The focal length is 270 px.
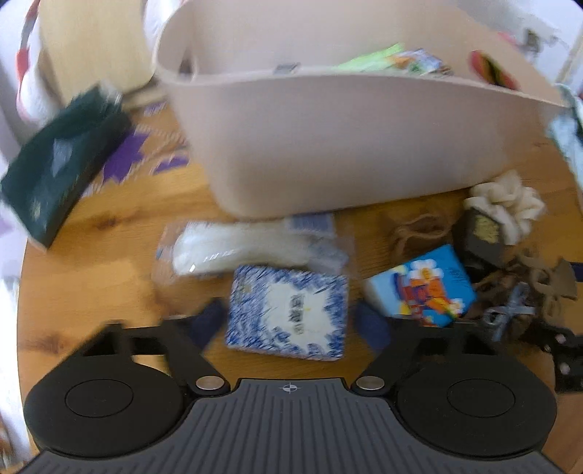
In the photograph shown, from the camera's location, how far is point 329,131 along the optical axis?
109 mm

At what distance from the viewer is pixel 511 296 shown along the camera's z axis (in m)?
0.133

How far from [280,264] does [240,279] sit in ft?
0.088

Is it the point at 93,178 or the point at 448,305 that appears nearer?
the point at 448,305

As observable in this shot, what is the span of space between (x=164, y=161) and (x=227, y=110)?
0.536 ft

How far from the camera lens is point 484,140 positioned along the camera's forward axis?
0.127 meters

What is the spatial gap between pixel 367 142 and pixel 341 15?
208 millimetres

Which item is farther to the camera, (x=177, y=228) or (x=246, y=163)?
(x=177, y=228)

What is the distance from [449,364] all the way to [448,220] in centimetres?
15.8

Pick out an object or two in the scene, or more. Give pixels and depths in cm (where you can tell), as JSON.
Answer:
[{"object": "blue-and-white tissue pack", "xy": [287, 311], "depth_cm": 14.5}, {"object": "dark green tissue pack", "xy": [54, 171]}, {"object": "brown clip", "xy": [417, 233], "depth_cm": 17.3}]

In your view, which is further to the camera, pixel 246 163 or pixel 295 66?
pixel 295 66

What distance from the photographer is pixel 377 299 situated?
149 millimetres

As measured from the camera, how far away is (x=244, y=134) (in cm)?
10.5

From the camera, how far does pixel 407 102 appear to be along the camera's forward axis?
9.4 centimetres

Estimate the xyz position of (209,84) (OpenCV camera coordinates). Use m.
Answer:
(-0.027, -0.055, 0.078)

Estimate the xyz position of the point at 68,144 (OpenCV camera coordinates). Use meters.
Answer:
(-0.207, -0.096, 0.177)

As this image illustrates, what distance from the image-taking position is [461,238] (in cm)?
16.1

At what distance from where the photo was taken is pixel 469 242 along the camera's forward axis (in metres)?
0.153
